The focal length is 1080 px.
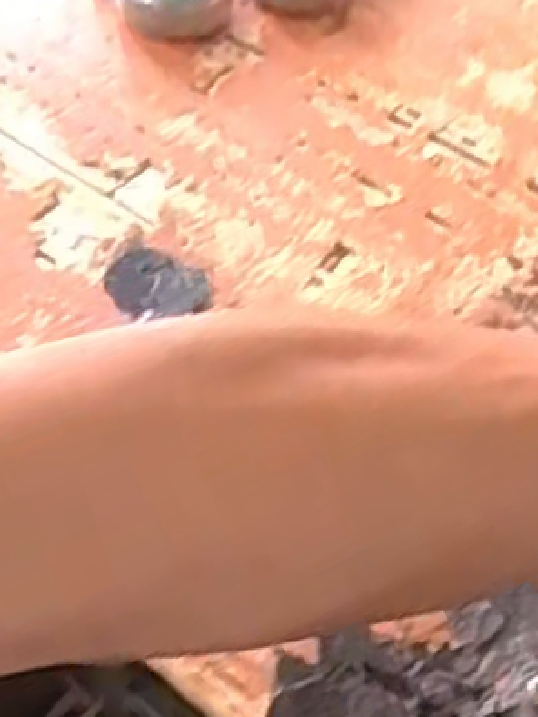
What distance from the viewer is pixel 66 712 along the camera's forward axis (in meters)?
1.148

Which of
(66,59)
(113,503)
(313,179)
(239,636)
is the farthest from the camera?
(66,59)

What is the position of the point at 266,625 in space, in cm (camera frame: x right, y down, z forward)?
(-0.1, 6.1, 25.7)

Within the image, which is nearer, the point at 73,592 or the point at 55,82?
the point at 73,592

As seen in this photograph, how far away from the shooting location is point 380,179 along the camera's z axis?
0.592m

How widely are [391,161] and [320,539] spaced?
1.284ft

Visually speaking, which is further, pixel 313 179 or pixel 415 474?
pixel 313 179

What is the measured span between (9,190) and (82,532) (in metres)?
0.372

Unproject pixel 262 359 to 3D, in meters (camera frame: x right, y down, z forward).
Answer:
(-0.001, 0.000, 0.246)

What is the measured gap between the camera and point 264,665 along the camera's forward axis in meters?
0.419

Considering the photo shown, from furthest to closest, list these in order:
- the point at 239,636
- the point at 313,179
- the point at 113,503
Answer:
the point at 313,179 > the point at 239,636 > the point at 113,503

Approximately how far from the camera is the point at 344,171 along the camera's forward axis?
59.3cm

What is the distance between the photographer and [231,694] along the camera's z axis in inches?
16.19

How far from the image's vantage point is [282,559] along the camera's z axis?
0.806ft

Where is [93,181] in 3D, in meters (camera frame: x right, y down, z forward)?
(-0.095, -0.096, 0.576)

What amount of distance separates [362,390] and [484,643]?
216 mm

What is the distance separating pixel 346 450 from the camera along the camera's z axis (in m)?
0.245

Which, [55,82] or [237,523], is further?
[55,82]

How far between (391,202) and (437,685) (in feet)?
0.864

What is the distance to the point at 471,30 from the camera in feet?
2.245

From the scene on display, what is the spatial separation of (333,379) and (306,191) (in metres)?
0.346

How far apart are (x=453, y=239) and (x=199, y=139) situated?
0.505 feet

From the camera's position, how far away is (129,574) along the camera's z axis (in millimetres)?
239
